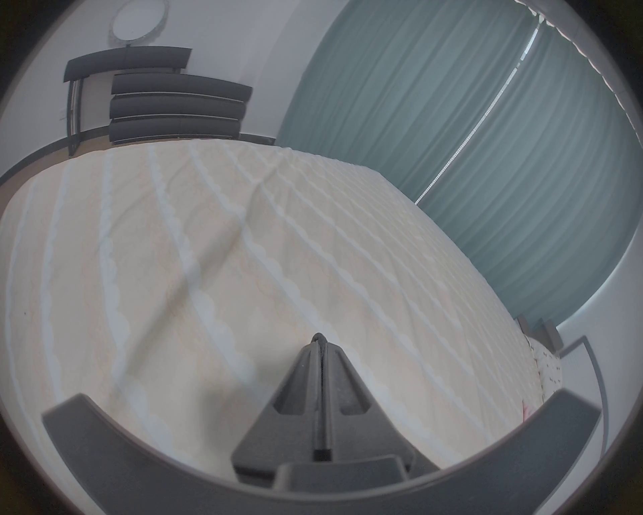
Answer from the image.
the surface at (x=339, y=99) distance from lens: 123.0 centimeters
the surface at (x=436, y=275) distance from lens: 38.1 centimeters
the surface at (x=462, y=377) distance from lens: 19.4 centimeters
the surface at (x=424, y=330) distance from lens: 22.5 centimeters
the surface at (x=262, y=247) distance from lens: 18.9 centimeters
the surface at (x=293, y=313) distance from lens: 15.5 centimeters
